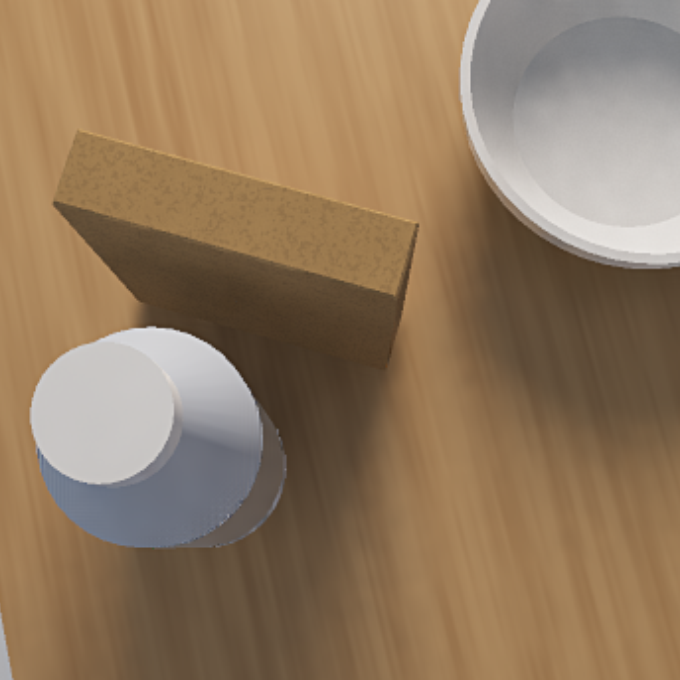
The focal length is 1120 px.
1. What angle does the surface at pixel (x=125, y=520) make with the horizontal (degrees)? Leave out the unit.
65
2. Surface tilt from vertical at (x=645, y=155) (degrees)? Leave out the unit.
90
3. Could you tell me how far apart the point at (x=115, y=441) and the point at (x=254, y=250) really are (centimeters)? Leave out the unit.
7.5
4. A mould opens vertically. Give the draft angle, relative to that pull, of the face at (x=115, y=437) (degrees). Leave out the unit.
90
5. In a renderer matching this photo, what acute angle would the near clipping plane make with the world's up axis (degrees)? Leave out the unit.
79
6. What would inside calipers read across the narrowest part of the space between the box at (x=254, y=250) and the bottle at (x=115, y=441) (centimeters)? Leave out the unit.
2.3
